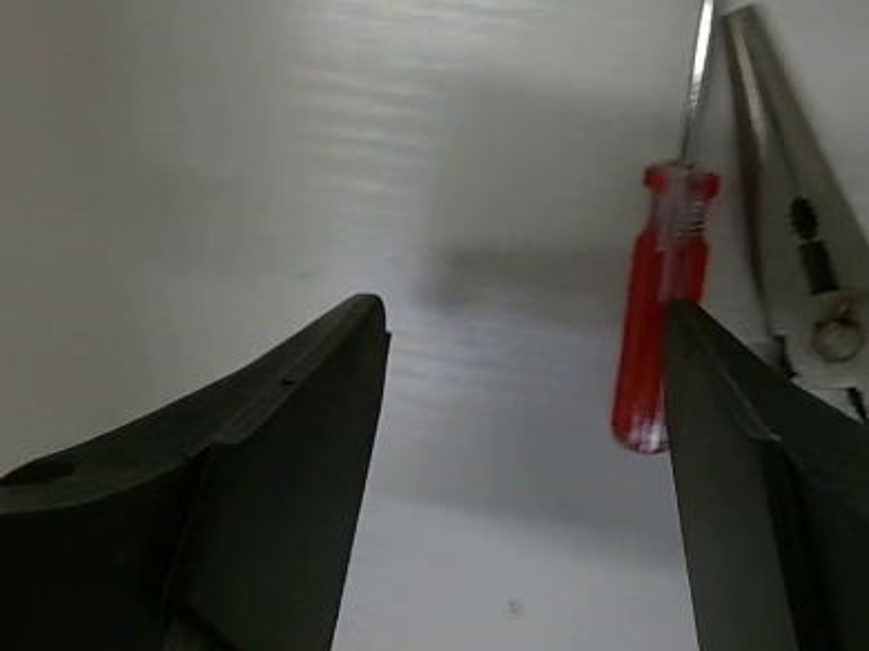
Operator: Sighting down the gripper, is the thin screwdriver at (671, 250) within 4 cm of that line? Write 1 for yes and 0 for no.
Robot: 1
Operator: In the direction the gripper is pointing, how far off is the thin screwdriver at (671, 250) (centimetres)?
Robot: 1.2 cm
